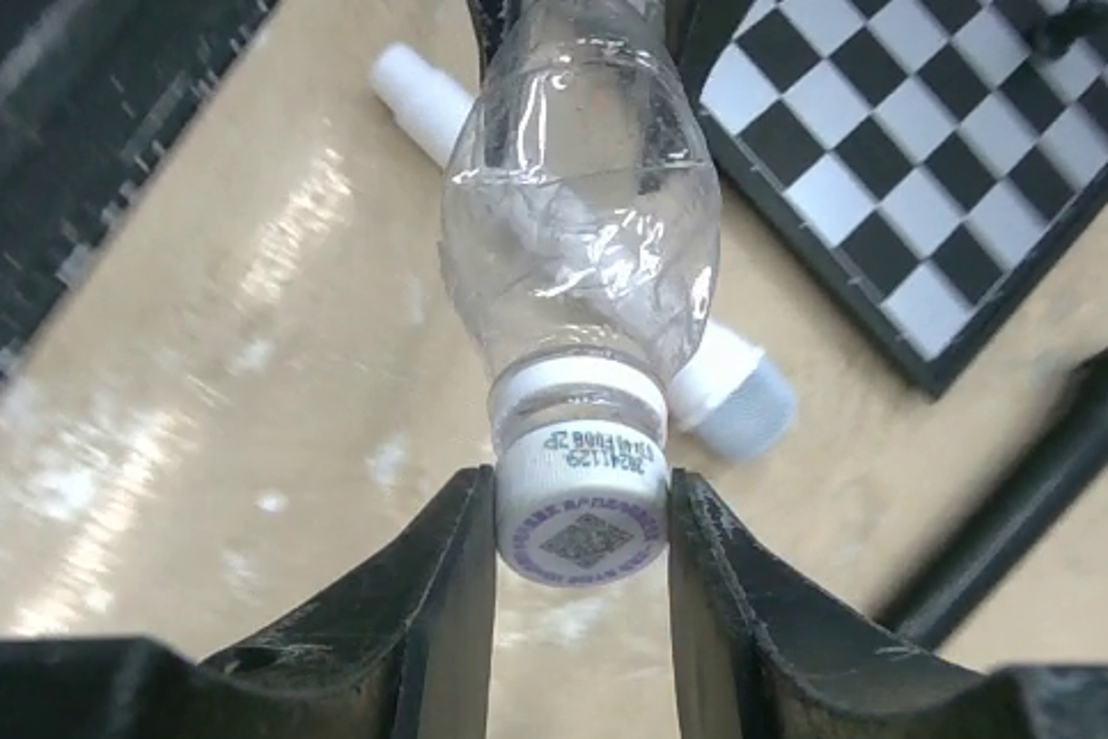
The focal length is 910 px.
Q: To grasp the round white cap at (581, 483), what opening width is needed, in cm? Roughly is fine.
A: 3 cm
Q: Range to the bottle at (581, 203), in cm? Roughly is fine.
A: 17 cm
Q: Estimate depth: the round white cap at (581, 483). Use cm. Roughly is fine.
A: 14 cm
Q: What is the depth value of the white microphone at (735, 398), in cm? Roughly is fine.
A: 37 cm
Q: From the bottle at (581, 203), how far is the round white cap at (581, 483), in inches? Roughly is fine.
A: 2 in
